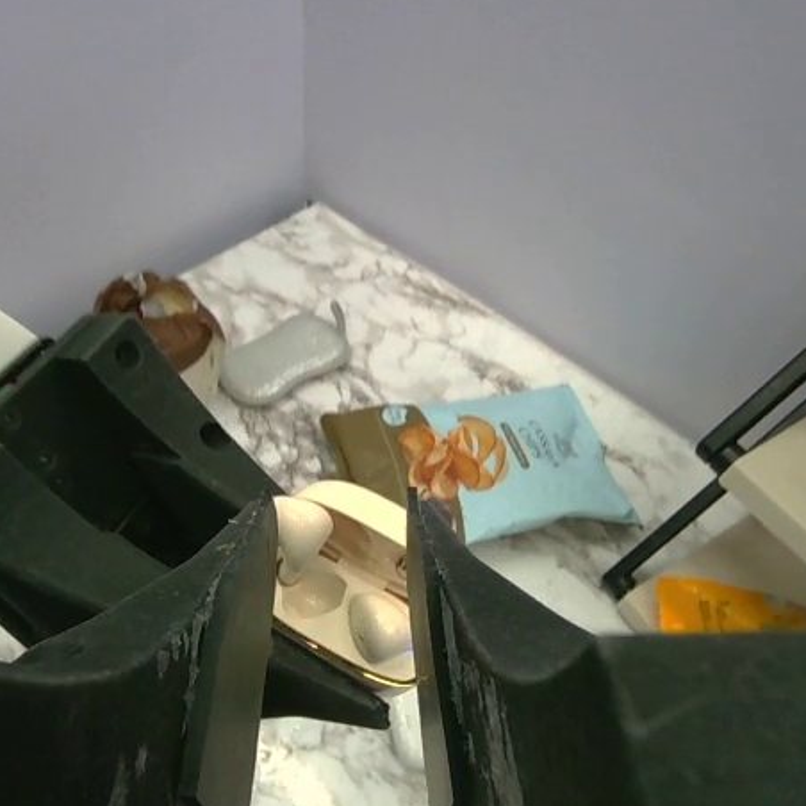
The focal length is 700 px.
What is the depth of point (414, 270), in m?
0.93
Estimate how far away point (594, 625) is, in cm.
63.2
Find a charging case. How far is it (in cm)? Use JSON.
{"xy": [361, 559], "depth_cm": 18.3}
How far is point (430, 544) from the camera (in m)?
0.11
